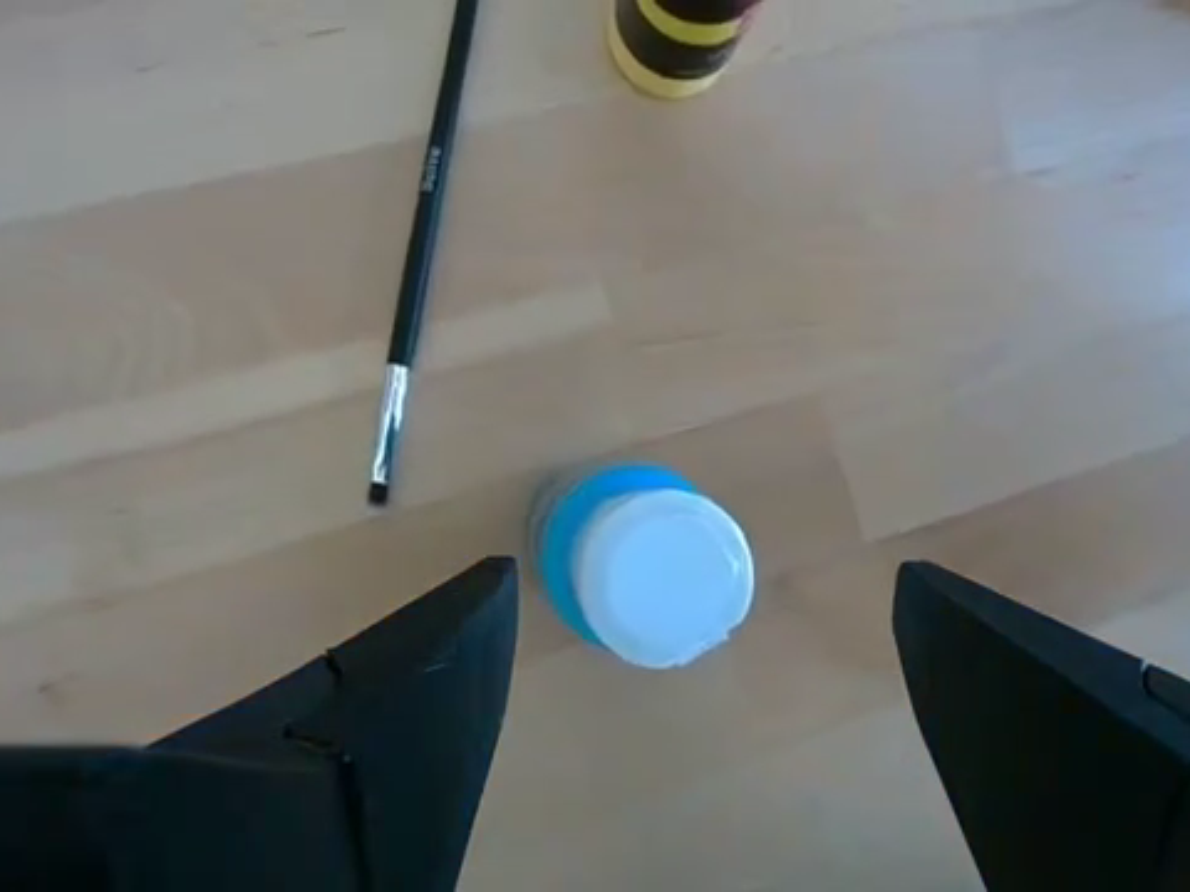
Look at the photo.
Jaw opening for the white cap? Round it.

About 0.03 metres.

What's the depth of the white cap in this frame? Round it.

About 0.12 metres.

